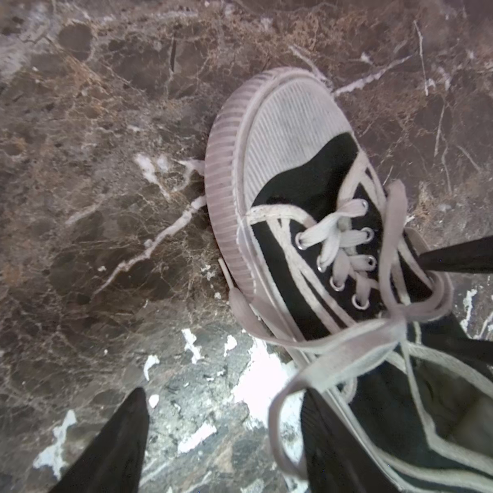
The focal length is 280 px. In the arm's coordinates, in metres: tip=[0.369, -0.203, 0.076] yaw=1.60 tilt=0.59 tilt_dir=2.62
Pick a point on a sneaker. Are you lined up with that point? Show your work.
Sneaker: pixel (333, 293)
Spot straight below the gripper: (179, 345)
Offset right in the image ≈ 0.070 m
Offset up in the image ≈ 0.029 m
Image right, in the arm's axes = (cos(yaw), sin(yaw)) = (cos(1.60), sin(1.60)) = (-0.029, 1.000)
Image up, in the arm's axes = (-sin(yaw), cos(yaw)) = (-1.000, -0.029)
Move = offset right × image right + offset up × image up = 0.070 × (-0.029, 1.000) + 0.029 × (-1.000, -0.029) = (-0.031, 0.069) m
Target = tip + move = (0.369, -0.203) + (-0.031, 0.069) = (0.338, -0.134) m
Distance to move = √((-0.031)² + 0.069²) = 0.076 m
Lined up (within 0.02 m)? 0.076 ≥ 0.02, so no
